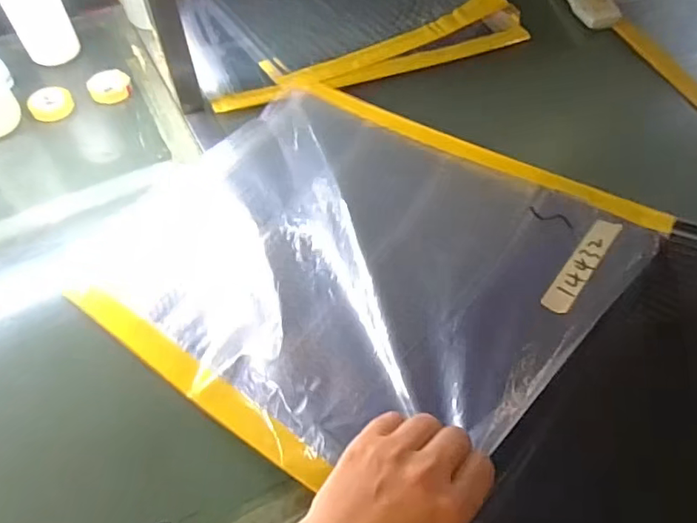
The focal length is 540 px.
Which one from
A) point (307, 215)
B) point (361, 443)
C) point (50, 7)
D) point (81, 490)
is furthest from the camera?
point (50, 7)

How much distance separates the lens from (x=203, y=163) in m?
0.638

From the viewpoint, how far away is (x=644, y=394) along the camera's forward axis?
1.406 ft

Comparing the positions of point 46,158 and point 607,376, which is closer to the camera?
point 607,376

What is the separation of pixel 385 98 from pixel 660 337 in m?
0.435

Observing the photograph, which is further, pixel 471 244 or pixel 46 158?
pixel 46 158

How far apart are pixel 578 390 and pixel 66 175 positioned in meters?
0.694

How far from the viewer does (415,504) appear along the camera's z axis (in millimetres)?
274

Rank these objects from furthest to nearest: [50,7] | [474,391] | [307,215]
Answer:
[50,7], [307,215], [474,391]

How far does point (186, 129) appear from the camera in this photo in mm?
667

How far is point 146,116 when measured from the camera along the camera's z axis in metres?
0.686

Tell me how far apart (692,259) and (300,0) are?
664 millimetres

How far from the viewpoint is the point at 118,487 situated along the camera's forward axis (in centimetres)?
43.2

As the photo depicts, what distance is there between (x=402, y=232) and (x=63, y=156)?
51.2 cm

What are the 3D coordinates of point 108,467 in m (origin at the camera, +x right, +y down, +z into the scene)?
(-0.194, 0.166, 0.438)

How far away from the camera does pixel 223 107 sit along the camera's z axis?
68.2 cm

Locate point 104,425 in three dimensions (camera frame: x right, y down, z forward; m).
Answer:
(-0.205, 0.138, 0.456)

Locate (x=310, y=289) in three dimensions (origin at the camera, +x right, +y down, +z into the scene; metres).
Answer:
(-0.034, 0.025, 0.483)

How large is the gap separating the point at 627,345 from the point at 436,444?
0.231 m

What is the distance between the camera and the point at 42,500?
1.384 ft

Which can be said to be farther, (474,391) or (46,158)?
(46,158)

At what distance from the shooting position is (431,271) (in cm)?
46.7

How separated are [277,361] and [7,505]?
0.232 meters
